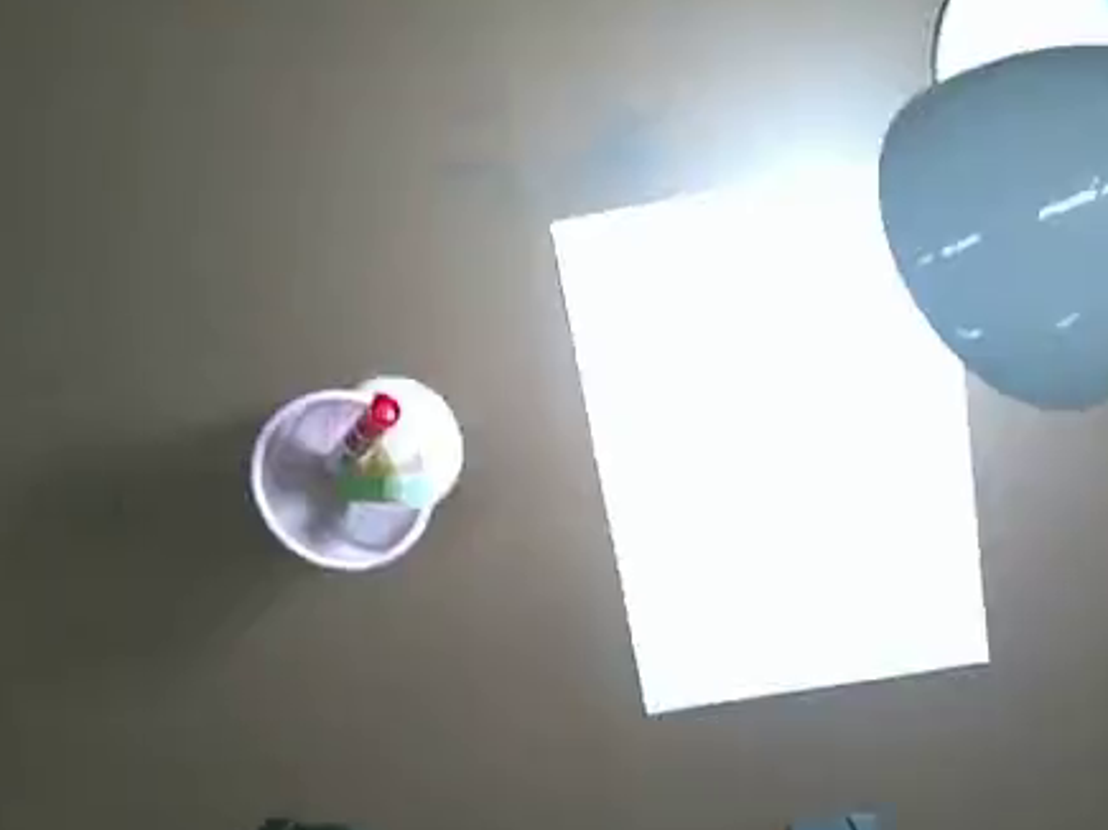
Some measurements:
Q1. Can the hand, opened 30 centimetres, get around the white paper sheet?
A1. Yes

Q2. Tell me how far into the scene the lamp sits, measured from the camera. No need to be exact.
A2. Somewhere near 25 centimetres.

Q3. Estimate how far the white paper sheet @ (775, 403) lies from the lamp @ (1071, 187) in the physical scene. No need to be exact.
A3. Somewhere around 31 centimetres.

